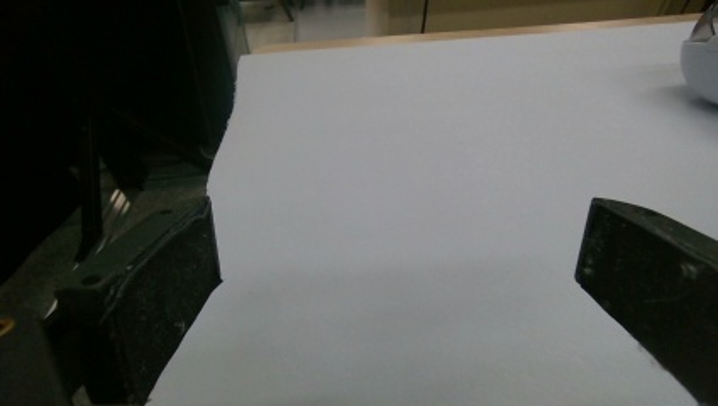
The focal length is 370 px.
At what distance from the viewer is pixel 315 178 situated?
237 mm

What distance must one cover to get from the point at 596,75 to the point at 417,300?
0.985 ft

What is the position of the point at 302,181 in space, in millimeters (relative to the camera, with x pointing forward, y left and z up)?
(235, 36, 14)

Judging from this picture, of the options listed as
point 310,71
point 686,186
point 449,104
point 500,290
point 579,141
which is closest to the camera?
point 500,290

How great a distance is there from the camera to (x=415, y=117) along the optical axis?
0.951ft

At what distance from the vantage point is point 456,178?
229 millimetres

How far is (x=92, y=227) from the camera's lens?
108.9cm

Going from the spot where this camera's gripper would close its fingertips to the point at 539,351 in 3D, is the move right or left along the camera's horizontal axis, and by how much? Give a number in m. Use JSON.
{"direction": "right", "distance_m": 0.061}

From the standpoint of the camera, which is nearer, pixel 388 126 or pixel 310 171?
pixel 310 171

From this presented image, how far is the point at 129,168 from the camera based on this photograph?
1.212 meters

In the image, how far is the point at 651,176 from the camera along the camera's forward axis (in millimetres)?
220

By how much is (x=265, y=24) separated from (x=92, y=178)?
1113 millimetres

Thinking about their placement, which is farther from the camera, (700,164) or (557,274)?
(700,164)

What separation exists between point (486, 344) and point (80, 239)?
1.346 m

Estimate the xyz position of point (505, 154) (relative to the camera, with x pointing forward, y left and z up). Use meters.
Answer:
(0.245, -0.098, 0.033)

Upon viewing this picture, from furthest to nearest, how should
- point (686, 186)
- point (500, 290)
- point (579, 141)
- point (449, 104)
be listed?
point (449, 104) > point (579, 141) > point (686, 186) > point (500, 290)

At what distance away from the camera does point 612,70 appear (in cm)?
33.9

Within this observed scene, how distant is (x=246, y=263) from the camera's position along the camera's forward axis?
0.186 m

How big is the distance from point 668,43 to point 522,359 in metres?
0.421

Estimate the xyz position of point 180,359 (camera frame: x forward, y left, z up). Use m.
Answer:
(0.148, 0.073, -0.063)

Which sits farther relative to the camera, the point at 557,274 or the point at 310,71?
the point at 310,71

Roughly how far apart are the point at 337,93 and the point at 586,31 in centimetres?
31.6

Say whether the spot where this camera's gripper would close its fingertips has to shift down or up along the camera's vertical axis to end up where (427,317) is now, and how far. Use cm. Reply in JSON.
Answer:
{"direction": "down", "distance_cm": 4.7}

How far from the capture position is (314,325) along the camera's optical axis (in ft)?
0.518

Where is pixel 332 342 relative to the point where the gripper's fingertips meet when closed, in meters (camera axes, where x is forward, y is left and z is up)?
(0.040, 0.021, -0.056)

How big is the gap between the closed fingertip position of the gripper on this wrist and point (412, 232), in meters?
0.088

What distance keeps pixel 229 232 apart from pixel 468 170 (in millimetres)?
150
